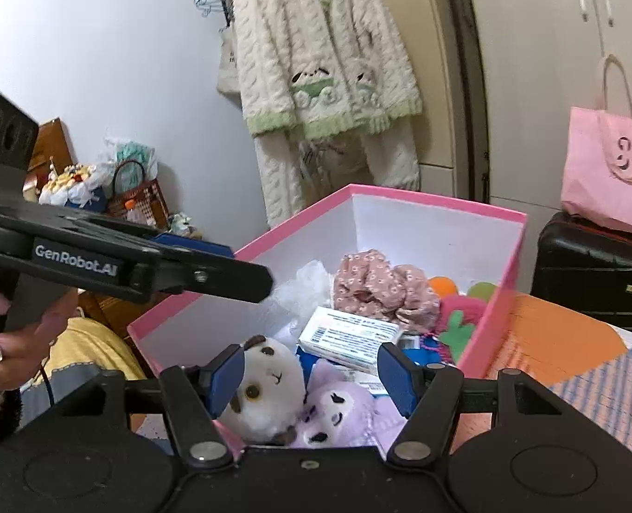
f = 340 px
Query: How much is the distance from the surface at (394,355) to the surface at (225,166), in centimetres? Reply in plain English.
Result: Measured point to point, the surface at (394,355) and the surface at (225,166) are 145 cm apart.
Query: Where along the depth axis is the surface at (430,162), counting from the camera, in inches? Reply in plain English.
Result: The estimated depth of the surface at (430,162) from the camera is 46 in.
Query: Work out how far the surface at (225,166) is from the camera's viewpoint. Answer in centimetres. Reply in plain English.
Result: From the lens, the surface at (225,166) is about 144 cm away.
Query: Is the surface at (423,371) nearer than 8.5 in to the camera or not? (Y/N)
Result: Y
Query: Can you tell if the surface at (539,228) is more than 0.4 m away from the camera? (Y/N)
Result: Y
